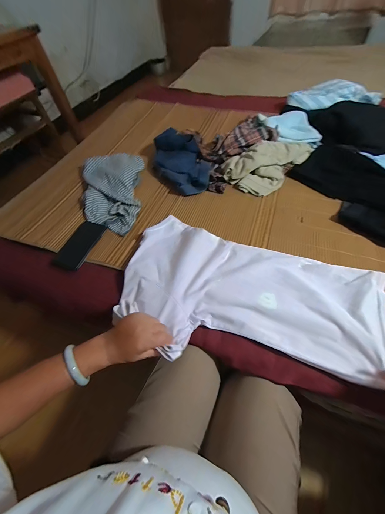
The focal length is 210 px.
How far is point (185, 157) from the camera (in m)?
0.72
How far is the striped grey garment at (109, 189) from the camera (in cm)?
71.6
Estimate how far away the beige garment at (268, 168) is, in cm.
73.4
